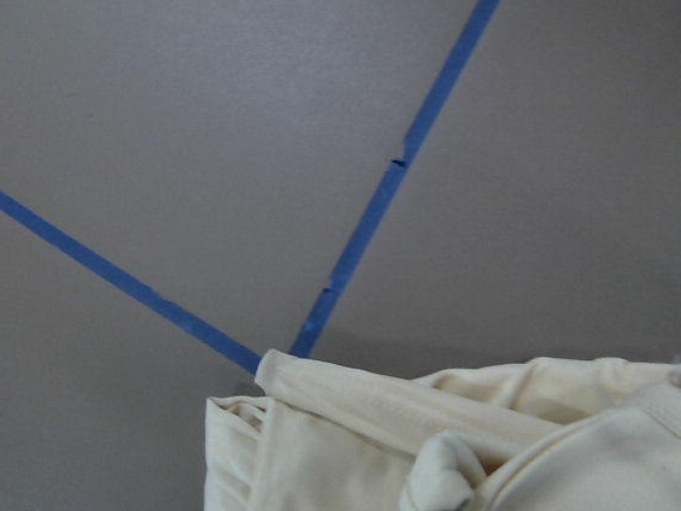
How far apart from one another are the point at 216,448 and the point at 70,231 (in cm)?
15.7

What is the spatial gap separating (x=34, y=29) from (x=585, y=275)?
0.36 metres

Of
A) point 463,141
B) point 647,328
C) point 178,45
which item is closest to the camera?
point 647,328

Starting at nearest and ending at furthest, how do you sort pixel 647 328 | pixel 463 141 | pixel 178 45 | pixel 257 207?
1. pixel 647 328
2. pixel 463 141
3. pixel 257 207
4. pixel 178 45

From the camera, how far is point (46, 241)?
338mm

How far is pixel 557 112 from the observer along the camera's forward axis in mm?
264

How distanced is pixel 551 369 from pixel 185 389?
0.603 feet

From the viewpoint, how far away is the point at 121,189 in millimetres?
327

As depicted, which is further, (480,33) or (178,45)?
(178,45)

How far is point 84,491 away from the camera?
0.31 m

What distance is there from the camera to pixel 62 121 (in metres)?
0.35

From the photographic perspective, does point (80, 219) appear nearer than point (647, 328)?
No

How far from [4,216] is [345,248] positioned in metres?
0.22

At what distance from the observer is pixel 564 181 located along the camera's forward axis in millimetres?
260

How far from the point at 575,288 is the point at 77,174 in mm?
285

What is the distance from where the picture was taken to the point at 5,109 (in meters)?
0.36

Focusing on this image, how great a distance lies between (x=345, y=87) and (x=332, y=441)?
0.589 ft

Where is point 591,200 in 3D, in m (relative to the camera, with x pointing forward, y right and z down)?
(0.256, 0.116, -0.025)

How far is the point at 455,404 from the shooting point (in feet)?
0.79

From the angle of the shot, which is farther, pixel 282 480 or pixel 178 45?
pixel 178 45

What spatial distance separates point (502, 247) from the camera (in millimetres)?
264

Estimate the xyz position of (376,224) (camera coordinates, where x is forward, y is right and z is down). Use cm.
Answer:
(28.2, 1.8, -1.6)

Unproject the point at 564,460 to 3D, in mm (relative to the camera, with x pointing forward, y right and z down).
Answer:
(202, 82, 75)
